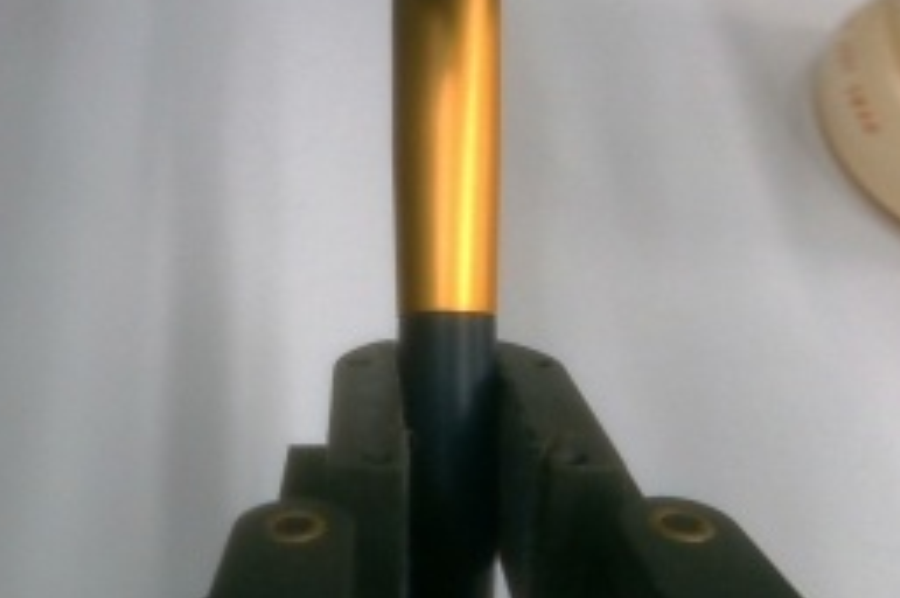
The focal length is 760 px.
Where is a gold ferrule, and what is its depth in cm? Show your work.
Location: (446, 8)
Endpoints: (393, 131), (499, 131)
Apparent size = 499 - 393 = 106 px
Real size ≈ 1.2 cm
Distance from the camera = focal length × real size / apparent size = 760 × 1.2 / 106 = 8.6 cm
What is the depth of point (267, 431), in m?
0.172
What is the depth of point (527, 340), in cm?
19.7
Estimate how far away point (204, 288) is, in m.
0.182
